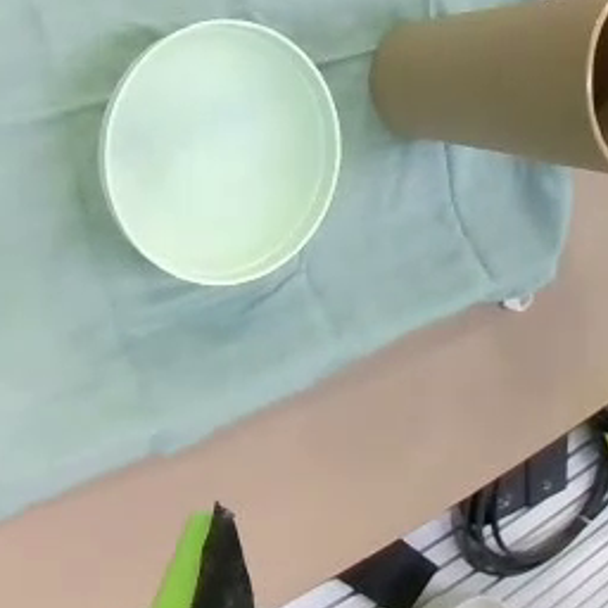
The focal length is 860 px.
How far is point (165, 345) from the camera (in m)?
0.41
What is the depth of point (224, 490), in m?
0.46
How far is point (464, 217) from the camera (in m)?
0.52
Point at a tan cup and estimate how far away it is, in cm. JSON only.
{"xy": [580, 77], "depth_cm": 34.2}
